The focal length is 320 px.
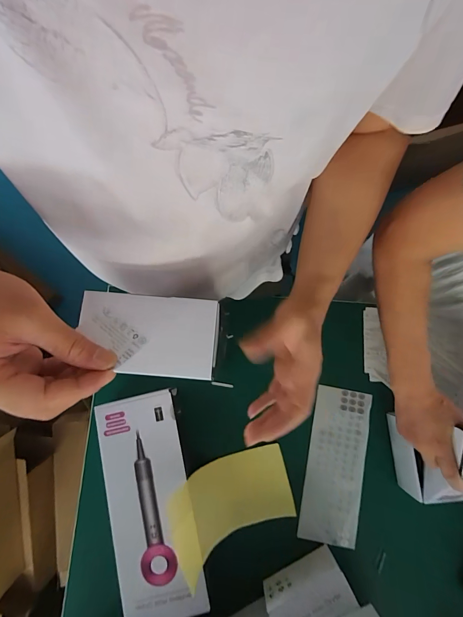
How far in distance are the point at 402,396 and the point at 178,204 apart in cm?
40.9

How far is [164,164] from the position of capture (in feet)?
0.830

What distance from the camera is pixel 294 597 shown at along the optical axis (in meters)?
0.524

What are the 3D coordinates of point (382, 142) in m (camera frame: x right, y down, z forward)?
(0.174, -0.191, 0.364)

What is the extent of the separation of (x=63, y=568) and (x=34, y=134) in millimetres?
1015

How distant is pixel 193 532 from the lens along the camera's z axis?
517mm

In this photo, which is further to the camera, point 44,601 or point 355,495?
point 44,601

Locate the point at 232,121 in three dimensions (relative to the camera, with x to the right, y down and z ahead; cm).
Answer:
(0.1, -12.9, 21.9)

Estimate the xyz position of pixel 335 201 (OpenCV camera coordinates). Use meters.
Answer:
(0.128, -0.132, 0.390)

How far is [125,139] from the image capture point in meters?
0.230

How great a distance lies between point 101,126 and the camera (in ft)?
0.716

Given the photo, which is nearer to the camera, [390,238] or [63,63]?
[63,63]

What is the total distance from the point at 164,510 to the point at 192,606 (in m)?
0.149

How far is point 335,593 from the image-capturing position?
0.516 m

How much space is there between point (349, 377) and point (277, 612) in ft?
1.364

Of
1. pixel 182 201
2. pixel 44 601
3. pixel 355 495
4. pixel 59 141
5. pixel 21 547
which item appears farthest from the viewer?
pixel 44 601

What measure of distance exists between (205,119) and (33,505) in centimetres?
97.2

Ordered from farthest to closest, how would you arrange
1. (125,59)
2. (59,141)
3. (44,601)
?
1. (44,601)
2. (59,141)
3. (125,59)

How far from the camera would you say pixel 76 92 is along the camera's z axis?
0.647 ft

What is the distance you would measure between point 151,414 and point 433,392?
44.8 cm

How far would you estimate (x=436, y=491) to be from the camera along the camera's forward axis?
504 millimetres

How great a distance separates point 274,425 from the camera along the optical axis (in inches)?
13.15

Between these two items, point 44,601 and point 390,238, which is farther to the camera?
point 44,601
